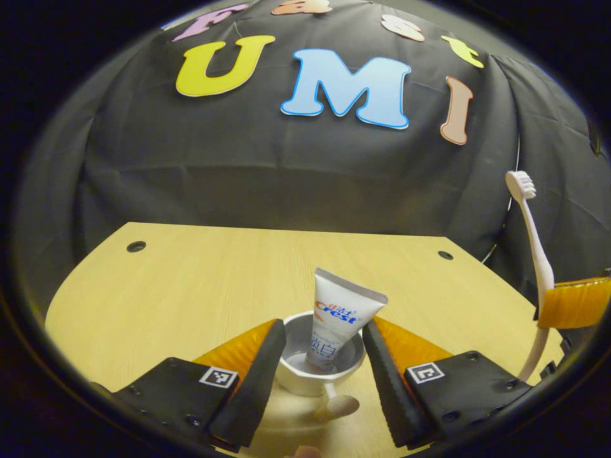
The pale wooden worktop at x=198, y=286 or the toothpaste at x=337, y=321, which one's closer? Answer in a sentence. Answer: Of the toothpaste at x=337, y=321 and the pale wooden worktop at x=198, y=286, the lower depth value goes to the toothpaste.
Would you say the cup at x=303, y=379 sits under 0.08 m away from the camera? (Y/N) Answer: N
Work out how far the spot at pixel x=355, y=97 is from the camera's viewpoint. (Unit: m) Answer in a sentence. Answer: The spot at pixel x=355, y=97 has a depth from the camera of 0.441 m.
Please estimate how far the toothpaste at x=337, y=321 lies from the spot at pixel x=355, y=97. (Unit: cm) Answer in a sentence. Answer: As the crow flies, the toothpaste at x=337, y=321 to the spot at pixel x=355, y=97 is 59.5 cm.
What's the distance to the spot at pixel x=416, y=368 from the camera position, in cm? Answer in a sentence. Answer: In this image, the depth of the spot at pixel x=416, y=368 is roughly 5.9 cm.
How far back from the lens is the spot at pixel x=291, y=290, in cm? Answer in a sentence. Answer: In this image, the depth of the spot at pixel x=291, y=290 is roughly 34.0 cm.
